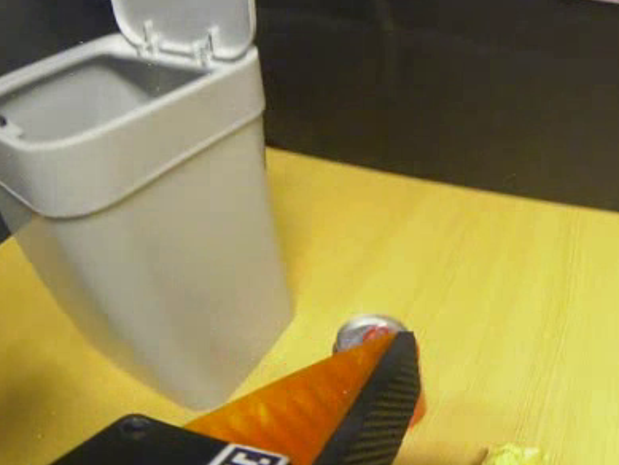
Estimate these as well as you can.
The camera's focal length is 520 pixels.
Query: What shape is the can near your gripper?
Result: The can is cylindrical.
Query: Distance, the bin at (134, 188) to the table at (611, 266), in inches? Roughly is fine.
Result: Approximately 19 inches
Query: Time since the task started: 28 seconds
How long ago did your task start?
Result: 28 seconds ago
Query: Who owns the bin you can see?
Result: I can't tell from the photo who owns it.
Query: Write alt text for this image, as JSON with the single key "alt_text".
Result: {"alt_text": "A robot gripper with orange and black parts over a wooden table, near a metal can and a grey bin with its lid open."}
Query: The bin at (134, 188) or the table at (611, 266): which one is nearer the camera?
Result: The bin
